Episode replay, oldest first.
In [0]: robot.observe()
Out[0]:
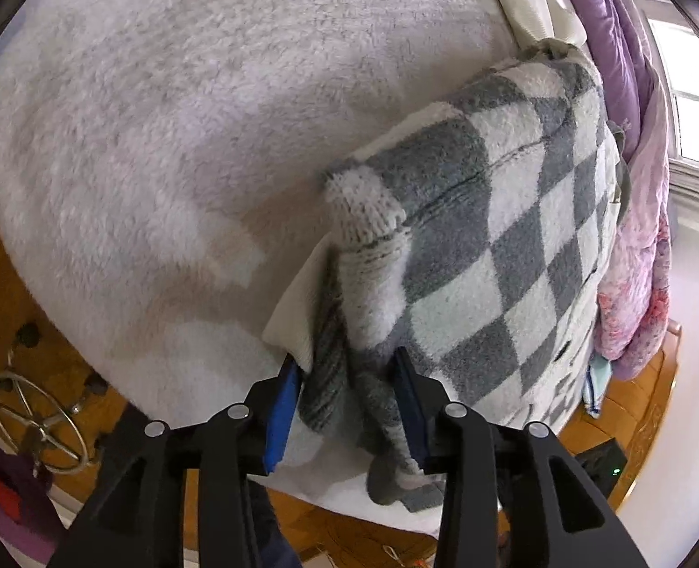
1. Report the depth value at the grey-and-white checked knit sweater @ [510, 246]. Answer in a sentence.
It's 0.143 metres away.
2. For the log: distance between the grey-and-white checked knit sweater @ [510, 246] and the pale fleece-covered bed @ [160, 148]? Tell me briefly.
Estimated: 0.180 metres.
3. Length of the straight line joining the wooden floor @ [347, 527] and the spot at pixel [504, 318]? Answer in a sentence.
They're about 1.677 metres apart.
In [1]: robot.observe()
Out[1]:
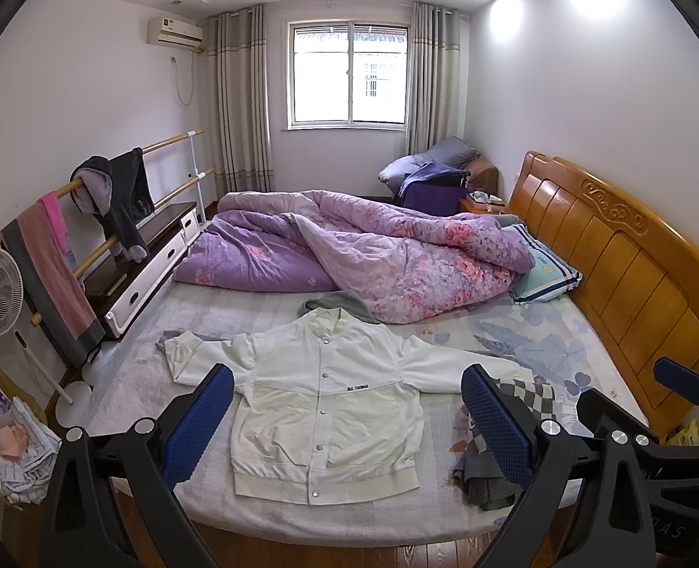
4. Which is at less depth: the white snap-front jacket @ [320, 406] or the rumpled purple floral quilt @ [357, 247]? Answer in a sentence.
The white snap-front jacket is nearer the lens.
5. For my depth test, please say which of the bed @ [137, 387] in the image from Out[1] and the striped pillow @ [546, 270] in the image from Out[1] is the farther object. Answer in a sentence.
The striped pillow is further.
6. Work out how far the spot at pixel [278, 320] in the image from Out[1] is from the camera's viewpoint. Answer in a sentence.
The camera is 1.058 metres from the spot at pixel [278, 320] in the image from Out[1].
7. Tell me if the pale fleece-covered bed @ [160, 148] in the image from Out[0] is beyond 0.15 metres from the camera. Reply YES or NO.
NO
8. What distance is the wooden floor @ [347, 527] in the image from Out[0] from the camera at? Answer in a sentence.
I'd say 1.185 metres.
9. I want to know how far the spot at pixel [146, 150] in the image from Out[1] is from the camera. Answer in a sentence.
It's about 1.631 metres away.
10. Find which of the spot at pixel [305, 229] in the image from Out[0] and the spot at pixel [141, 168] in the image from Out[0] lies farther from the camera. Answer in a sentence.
My answer is the spot at pixel [305, 229] in the image from Out[0].
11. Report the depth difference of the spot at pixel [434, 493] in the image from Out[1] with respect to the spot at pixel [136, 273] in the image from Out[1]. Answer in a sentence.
My estimate is -1.075 metres.
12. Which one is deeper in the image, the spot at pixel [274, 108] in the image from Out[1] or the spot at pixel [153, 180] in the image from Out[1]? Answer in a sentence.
The spot at pixel [274, 108] in the image from Out[1] lies farther out.
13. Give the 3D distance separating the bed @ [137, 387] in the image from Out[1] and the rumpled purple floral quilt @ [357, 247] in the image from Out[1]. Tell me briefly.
Around 1.029 metres, point to point.
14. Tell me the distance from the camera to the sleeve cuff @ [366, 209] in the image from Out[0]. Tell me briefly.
Around 0.098 metres.
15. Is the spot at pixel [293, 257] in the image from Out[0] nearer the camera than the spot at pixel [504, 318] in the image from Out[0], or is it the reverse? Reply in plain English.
The spot at pixel [293, 257] in the image from Out[0], by the look of it.
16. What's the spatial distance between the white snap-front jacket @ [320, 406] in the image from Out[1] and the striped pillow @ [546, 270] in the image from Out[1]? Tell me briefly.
approx 1.230 metres
